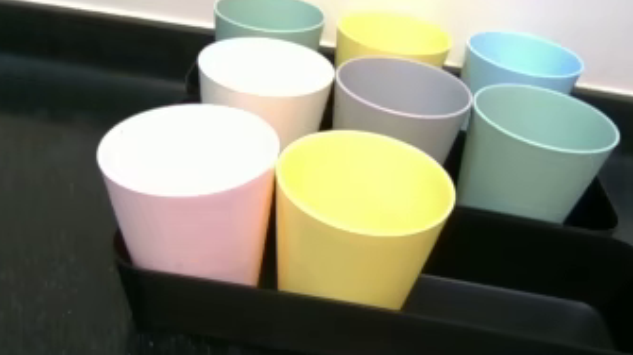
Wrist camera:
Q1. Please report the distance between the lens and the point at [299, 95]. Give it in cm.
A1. 31.6

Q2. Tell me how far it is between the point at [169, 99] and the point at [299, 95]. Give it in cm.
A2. 20.6

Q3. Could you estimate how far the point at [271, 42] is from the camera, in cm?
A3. 36.1

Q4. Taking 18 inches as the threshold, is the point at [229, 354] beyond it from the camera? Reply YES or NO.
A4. NO

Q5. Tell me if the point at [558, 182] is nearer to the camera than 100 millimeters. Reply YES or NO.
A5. NO

